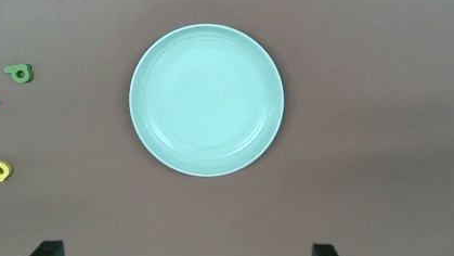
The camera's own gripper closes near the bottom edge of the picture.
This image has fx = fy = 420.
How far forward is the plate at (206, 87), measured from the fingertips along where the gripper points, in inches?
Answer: 15.7 inches
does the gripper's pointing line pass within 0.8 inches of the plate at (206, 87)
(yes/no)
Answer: no
